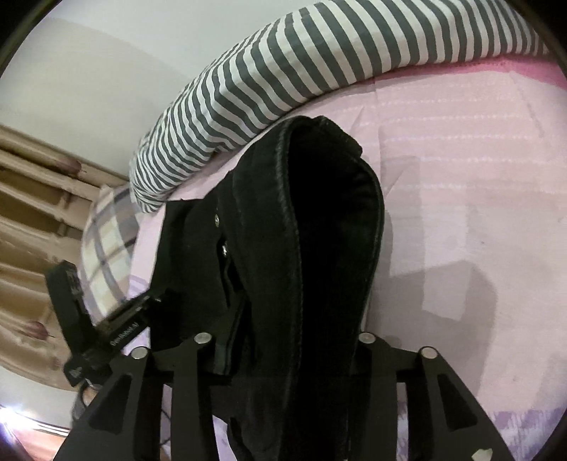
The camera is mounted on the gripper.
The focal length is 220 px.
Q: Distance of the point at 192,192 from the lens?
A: 30.6 centimeters.
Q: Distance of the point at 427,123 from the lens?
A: 11.8 centimeters.
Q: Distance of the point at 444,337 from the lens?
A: 8.6 centimeters.
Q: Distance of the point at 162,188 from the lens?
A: 33.4 centimeters.
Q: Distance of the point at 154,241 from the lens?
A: 38.2 centimeters.
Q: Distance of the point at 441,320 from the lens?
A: 9.0 centimeters.
